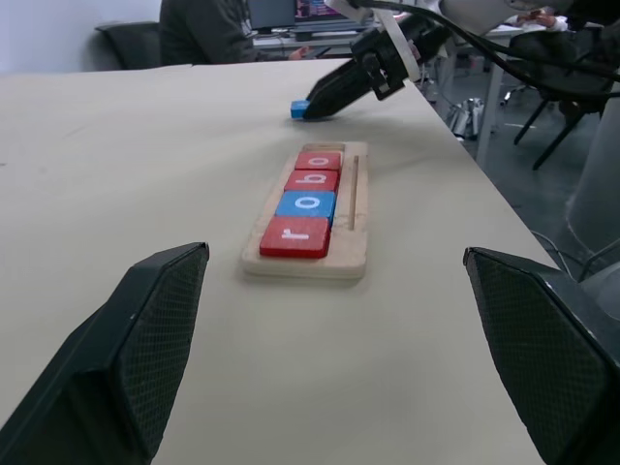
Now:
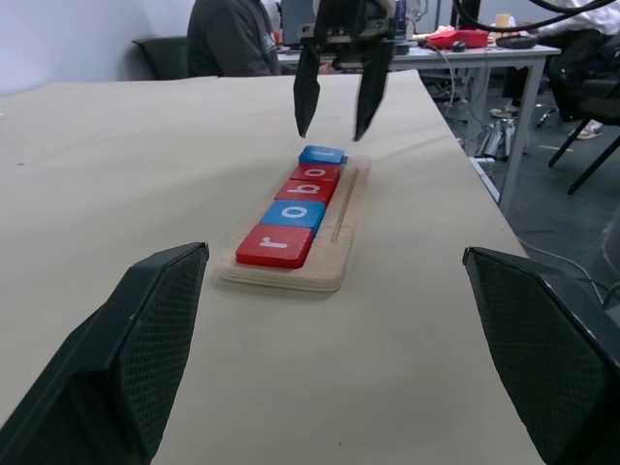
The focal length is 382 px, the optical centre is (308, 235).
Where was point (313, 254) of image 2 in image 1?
[334, 243]
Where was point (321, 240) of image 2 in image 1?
[338, 229]
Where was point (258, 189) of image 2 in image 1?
[261, 180]
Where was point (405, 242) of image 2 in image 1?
[416, 227]
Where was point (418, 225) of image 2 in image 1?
[424, 209]
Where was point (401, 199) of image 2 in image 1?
[403, 184]
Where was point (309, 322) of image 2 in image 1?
[341, 308]
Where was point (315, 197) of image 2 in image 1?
[323, 186]
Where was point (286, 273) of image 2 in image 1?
[311, 263]
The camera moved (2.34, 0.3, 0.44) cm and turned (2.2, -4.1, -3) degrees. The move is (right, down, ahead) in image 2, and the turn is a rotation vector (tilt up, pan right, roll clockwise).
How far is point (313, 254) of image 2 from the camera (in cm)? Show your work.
Same point in image 1: (334, 243)
Lens distortion: small
Without the rotation = (334, 243) rotated by (-2.2, 4.1, 3) degrees = (361, 260)
Disparity in x = 361 − 313 = 48 px
Pixels from centre = 361 − 308 = 53 px
Depth = (focal length × move right − pixels from centre × move ahead) ÷ disparity = (382 × 2.34 − 53 × 0.44) ÷ 48 = (893.88 − 23.32) ÷ 48 = 870.56 ÷ 48 = 18.1 cm
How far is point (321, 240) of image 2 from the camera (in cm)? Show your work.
Same point in image 1: (338, 229)
Lens distortion: small
Without the rotation = (338, 229) rotated by (-2.2, 4.1, 3) degrees = (366, 246)
Disparity in x = 366 − 321 = 45 px
Pixels from centre = 366 − 308 = 58 px
Depth = (focal length × move right − pixels from centre × move ahead) ÷ disparity = (382 × 2.34 − 58 × 0.44) ÷ 45 = (893.88 − 25.52) ÷ 45 = 868.36 ÷ 45 = 19.3 cm
